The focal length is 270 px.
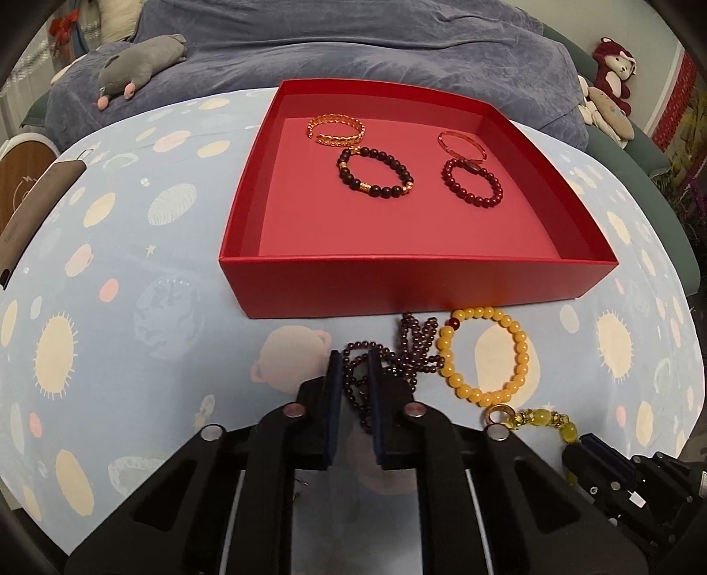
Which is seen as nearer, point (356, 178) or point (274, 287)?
point (274, 287)

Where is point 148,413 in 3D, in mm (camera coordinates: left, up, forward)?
(109, -66, 101)

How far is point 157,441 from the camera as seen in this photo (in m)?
0.10

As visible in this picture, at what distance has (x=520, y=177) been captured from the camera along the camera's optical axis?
0.22 meters

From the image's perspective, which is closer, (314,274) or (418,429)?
(418,429)

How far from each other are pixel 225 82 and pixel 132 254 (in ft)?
2.41

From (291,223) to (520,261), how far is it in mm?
134

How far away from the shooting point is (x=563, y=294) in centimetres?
14.9

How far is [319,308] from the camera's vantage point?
0.13m

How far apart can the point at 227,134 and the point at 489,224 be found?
0.872ft

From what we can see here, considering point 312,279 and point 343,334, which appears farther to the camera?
point 343,334

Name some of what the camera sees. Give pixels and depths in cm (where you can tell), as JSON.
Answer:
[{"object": "purple bead strand", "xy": [415, 340]}, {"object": "red box", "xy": [397, 283], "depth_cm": 11.3}]

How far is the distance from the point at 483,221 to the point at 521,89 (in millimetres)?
1020

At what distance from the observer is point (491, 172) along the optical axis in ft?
0.76

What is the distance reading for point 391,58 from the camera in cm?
63.6

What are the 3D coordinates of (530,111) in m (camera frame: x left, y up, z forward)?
(-0.637, 0.636, 0.672)

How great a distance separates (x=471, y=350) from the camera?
0.456 feet

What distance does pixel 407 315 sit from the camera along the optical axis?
139 millimetres
